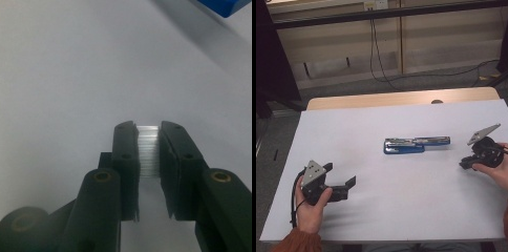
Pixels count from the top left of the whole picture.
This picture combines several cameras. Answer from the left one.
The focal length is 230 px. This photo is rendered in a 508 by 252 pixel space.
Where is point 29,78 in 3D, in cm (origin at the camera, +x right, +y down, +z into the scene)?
(-6.0, -3.0, 14.3)

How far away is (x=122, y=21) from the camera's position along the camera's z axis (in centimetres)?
15.0

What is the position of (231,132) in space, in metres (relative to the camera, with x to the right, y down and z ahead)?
(0.059, 0.004, 0.126)

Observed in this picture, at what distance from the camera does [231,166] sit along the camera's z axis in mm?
121

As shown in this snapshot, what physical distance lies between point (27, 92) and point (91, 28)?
0.193 ft

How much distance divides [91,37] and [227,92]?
0.091 m

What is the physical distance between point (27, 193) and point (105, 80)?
7.8cm

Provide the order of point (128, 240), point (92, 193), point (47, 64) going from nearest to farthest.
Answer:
point (92, 193) → point (128, 240) → point (47, 64)

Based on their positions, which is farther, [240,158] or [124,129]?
[240,158]

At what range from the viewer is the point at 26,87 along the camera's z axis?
0.464ft

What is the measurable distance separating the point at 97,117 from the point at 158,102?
0.120ft

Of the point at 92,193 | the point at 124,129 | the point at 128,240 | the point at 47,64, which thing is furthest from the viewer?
the point at 47,64

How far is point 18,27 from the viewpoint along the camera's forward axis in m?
0.154

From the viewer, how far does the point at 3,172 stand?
12.8 cm

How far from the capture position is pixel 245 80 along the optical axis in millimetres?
134

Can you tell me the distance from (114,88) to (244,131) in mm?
78

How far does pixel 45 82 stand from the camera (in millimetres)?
142

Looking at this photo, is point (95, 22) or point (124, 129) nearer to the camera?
point (124, 129)

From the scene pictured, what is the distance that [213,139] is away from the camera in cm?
12.6

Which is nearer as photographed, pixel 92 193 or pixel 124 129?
pixel 92 193

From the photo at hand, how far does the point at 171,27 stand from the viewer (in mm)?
147

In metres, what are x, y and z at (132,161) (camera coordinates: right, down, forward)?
(0.002, 0.011, 0.073)

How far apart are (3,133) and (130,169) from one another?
0.096 m
